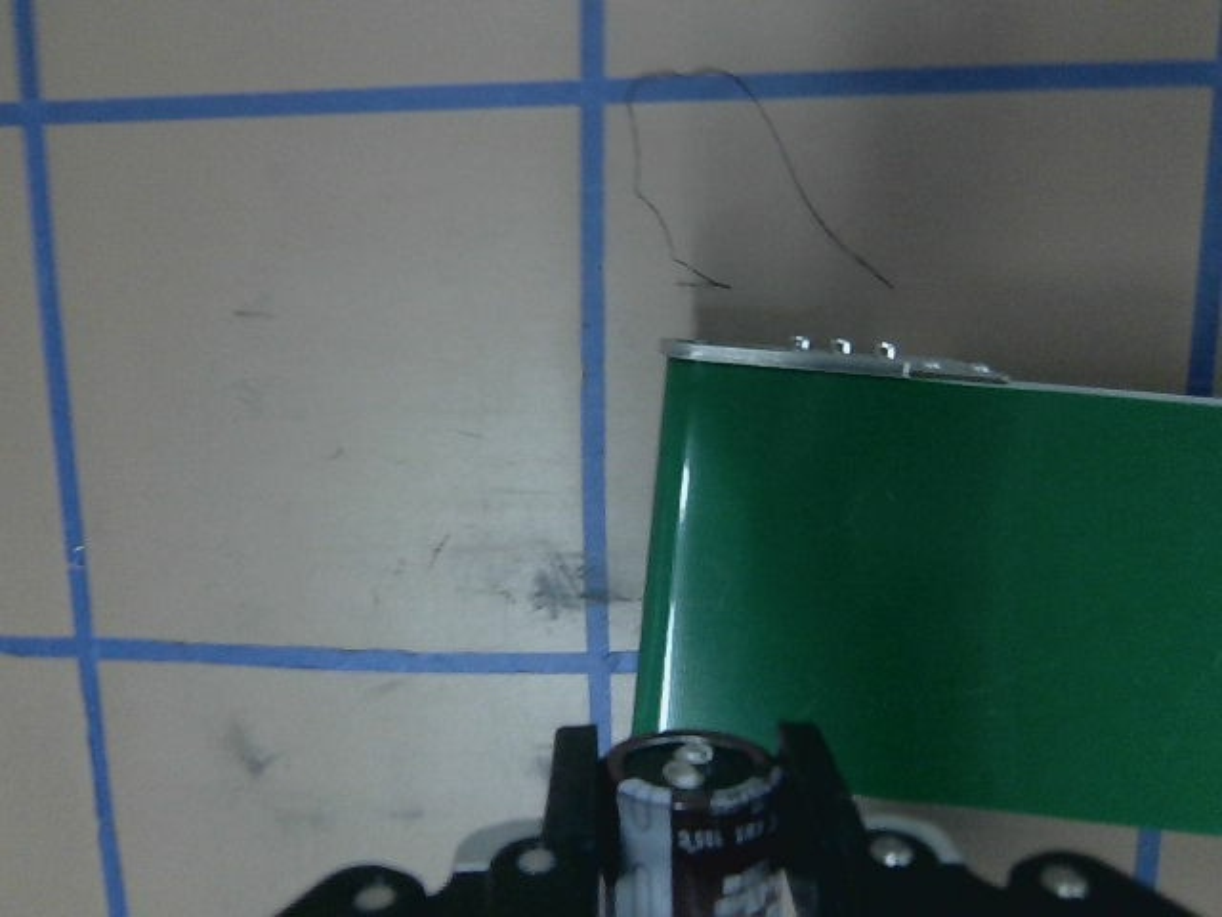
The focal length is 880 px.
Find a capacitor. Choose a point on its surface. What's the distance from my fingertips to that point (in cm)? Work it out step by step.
Where the fingertips would meet: at (684, 779), depth ≈ 16.0 cm
Capacitor: at (694, 791), depth ≈ 13.9 cm
Ahead = object depth − fingertip depth = 13.9 − 16.0 = -2.1 cm
Right of the fingertips ≈ 0.0 cm
Down from the fingertips ≈ -0.6 cm
Distance = √(ahead² + right² + down²) = √((-2.1)² + 0.0² + (-0.6)²) = 2.2 cm
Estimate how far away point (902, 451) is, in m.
0.30
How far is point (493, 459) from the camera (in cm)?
38.2
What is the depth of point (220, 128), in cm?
36.8
